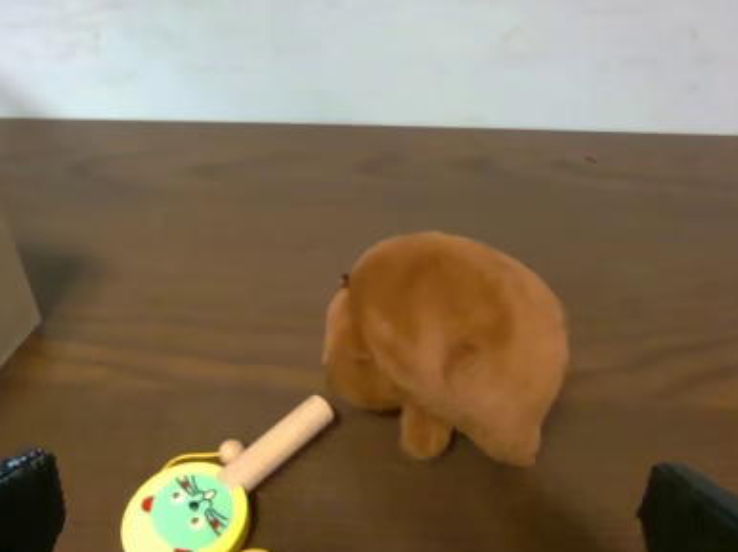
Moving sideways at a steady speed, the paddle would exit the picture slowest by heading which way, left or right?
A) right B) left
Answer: A
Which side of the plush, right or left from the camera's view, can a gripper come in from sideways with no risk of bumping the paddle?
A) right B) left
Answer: A
